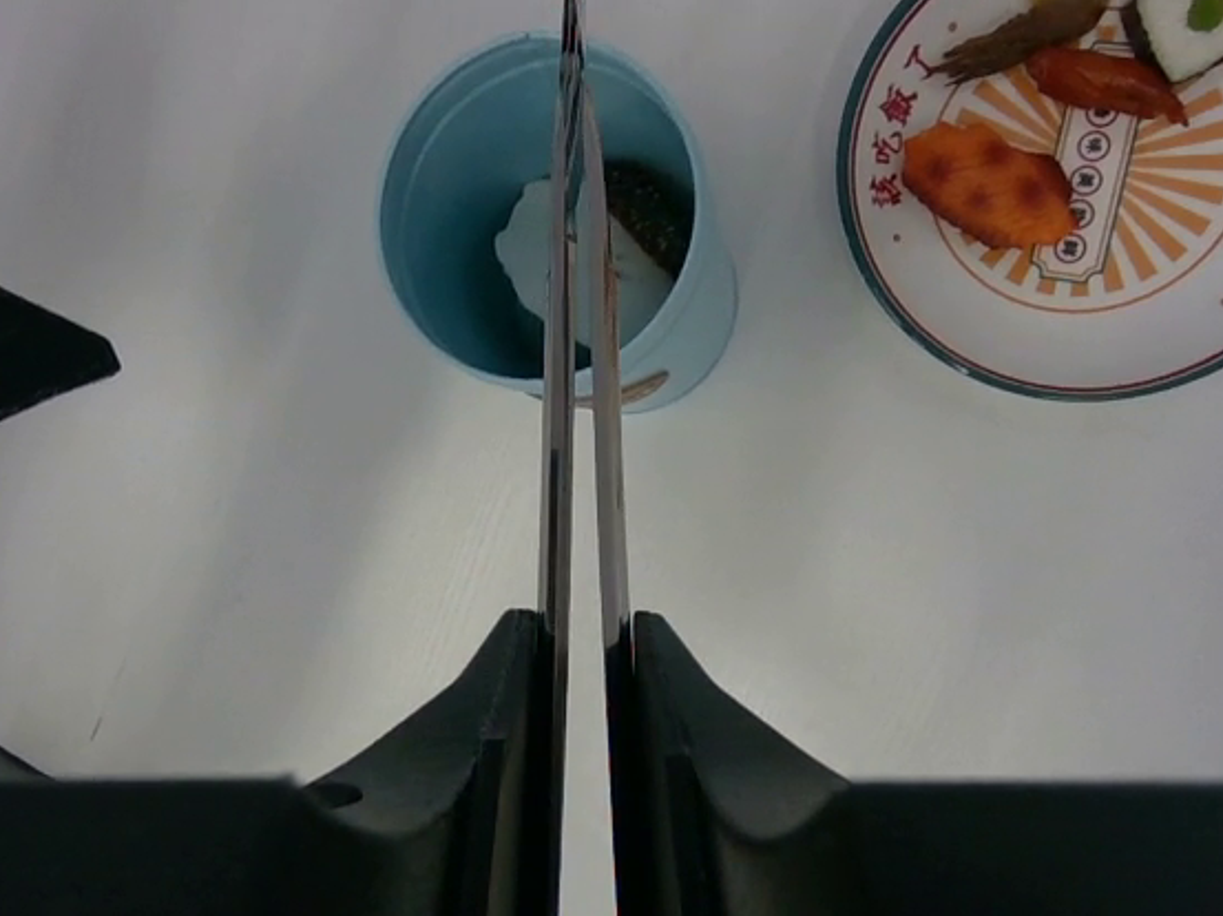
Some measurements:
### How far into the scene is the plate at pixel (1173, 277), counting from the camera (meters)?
0.354

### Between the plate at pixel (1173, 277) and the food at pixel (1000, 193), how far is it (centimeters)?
8.1

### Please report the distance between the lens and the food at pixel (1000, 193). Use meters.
0.350

